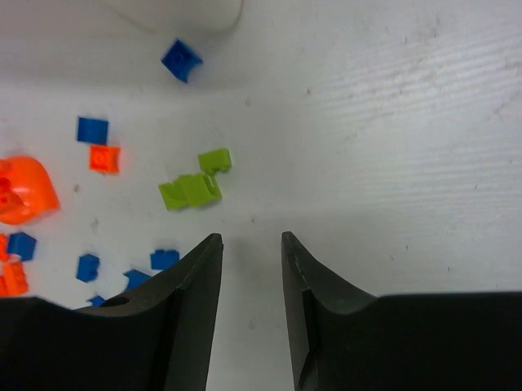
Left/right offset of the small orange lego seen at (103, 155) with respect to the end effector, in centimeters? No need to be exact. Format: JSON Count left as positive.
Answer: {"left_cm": 9}
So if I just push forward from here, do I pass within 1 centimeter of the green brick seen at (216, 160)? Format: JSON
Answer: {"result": false}
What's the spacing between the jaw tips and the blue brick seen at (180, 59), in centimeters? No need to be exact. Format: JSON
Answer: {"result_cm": 11}
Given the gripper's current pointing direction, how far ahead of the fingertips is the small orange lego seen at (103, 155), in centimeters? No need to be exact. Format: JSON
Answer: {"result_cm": 6}
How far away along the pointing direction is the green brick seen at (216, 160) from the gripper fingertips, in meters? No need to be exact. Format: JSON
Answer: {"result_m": 0.05}
